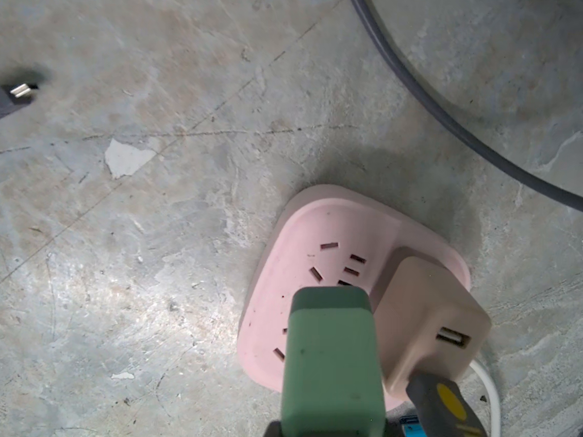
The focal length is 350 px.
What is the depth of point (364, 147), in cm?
16.8
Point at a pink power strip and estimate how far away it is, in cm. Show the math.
Location: (338, 234)
Edges: (241, 317), (416, 223)
Size in the image = √((416 - 241)² + (317 - 223)²) = 199 px
Actual size ≈ 8.8 cm
Depth = focal length · actual size / size in the image = 350 · 8.8 / 199 = 15.5 cm
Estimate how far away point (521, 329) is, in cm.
21.9
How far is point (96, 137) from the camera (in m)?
0.151
